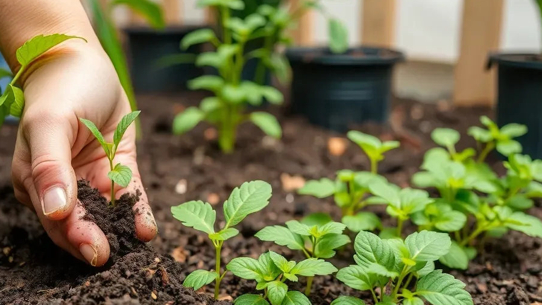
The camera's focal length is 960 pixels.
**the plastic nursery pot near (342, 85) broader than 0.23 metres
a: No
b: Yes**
a

